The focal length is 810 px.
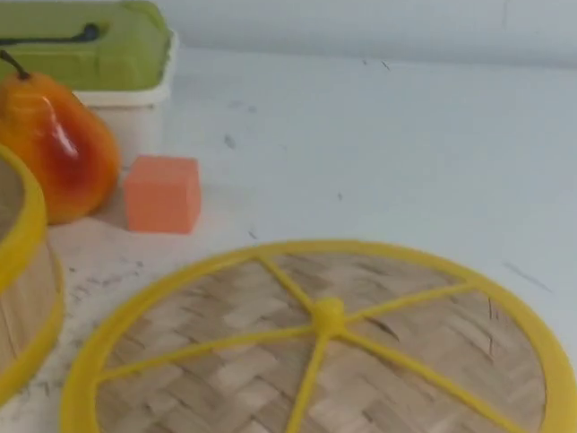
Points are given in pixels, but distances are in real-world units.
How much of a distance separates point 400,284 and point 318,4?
43.6cm

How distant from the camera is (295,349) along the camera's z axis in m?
0.347

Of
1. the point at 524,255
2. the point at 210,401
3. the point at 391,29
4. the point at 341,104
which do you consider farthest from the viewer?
the point at 391,29

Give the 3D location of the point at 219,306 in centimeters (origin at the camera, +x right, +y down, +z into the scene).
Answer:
(-3.3, 4.2, 38.9)

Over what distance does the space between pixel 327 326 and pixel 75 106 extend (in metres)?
0.225

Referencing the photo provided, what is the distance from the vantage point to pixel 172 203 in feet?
1.616

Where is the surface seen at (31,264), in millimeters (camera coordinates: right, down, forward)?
(-114, 22, 384)

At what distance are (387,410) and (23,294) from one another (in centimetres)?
17.2

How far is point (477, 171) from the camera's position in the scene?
565 mm

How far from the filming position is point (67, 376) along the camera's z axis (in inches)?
14.46

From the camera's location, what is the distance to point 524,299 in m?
0.431

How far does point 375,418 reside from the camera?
31.4 cm

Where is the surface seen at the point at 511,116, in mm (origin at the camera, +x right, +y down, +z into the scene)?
(179, -81, 646)

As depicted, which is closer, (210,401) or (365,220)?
(210,401)

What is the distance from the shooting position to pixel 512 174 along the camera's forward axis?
558 millimetres

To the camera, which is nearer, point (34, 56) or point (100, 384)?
point (100, 384)

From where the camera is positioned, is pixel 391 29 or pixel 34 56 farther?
pixel 391 29

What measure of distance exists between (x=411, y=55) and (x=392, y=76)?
6.7cm

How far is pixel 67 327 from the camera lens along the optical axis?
0.426 metres

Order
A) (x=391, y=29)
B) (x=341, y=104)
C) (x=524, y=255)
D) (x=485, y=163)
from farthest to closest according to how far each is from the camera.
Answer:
(x=391, y=29) → (x=341, y=104) → (x=485, y=163) → (x=524, y=255)

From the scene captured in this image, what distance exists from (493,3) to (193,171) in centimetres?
38.7

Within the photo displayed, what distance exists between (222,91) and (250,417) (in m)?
0.422

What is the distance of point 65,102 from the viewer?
0.485 m
